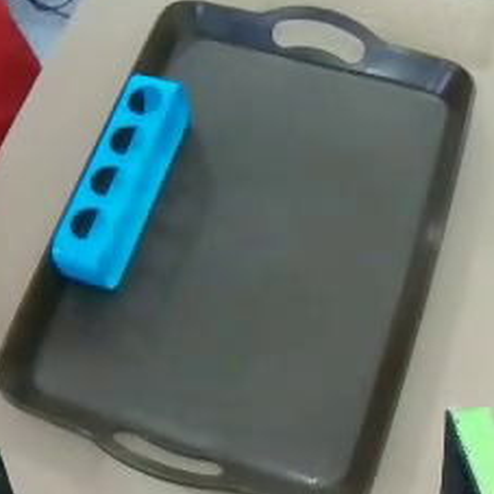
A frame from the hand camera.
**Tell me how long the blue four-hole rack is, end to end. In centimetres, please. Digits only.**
17.6

